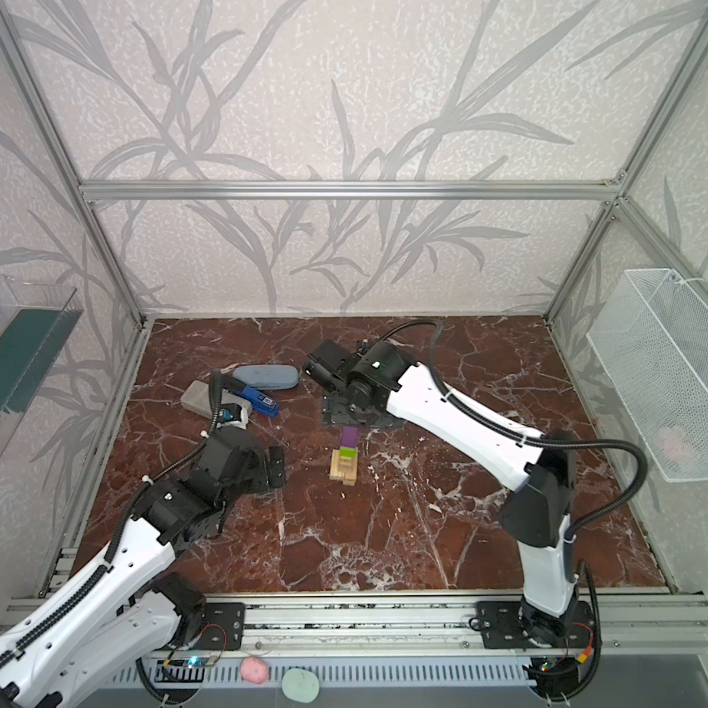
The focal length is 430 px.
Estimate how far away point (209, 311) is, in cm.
127.8
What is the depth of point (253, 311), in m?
1.28
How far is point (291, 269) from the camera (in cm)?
117.1
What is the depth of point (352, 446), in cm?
85.0
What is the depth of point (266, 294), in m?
1.23
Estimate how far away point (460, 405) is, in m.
0.52
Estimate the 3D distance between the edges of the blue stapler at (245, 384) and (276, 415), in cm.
10.3
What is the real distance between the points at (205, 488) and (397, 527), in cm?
45.1
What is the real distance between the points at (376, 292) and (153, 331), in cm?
63.8
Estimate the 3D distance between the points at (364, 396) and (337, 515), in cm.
43.1
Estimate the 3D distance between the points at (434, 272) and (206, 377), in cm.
66.8
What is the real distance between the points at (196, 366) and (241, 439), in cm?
59.0
